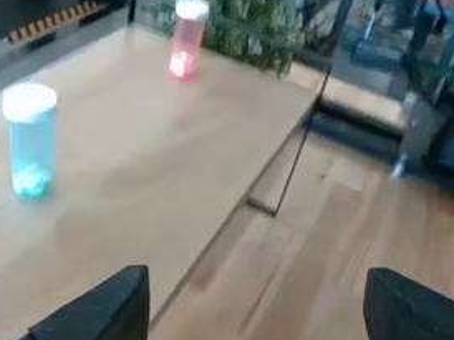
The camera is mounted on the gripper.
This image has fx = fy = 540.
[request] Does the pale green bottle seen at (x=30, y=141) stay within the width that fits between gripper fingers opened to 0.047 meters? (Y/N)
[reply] Y
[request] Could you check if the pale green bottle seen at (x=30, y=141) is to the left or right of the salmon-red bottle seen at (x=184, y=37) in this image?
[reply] left
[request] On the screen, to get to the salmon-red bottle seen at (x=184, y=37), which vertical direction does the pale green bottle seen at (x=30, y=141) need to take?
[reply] up
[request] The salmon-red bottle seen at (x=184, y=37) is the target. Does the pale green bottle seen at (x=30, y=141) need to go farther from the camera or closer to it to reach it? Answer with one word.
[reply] farther
